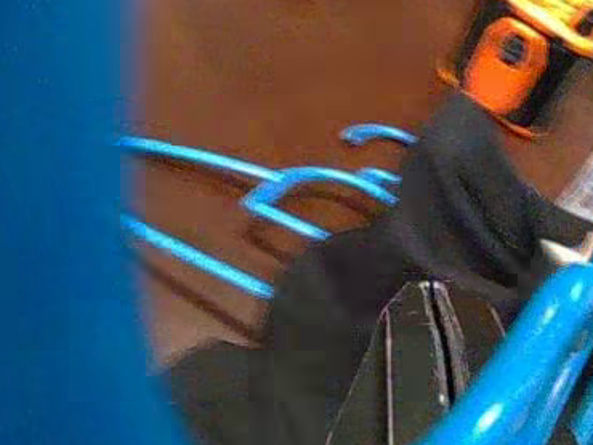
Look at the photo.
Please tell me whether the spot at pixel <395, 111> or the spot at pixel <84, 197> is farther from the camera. The spot at pixel <395, 111>
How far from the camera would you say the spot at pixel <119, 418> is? 93 mm
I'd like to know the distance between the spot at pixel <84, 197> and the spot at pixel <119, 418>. 32 mm
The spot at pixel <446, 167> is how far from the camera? 224 mm
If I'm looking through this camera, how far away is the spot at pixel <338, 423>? 80 mm
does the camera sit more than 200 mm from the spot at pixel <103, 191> No
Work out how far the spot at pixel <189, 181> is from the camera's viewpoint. 343 mm
